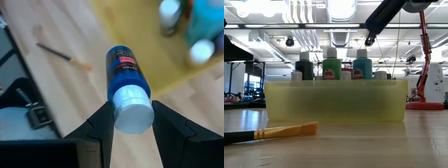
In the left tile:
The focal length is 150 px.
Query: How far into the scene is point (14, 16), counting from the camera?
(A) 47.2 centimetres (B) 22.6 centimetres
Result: A
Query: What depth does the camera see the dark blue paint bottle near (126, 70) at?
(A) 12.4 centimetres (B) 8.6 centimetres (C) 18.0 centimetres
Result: A
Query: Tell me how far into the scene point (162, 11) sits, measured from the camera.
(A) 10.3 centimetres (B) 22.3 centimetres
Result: B
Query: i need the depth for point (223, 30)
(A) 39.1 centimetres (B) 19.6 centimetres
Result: B
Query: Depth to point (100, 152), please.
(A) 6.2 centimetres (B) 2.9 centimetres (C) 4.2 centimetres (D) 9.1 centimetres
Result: A
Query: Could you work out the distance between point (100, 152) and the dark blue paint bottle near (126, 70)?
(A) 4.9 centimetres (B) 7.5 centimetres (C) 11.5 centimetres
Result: B
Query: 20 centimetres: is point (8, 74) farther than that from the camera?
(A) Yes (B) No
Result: A
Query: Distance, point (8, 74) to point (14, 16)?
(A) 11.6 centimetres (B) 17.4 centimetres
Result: B
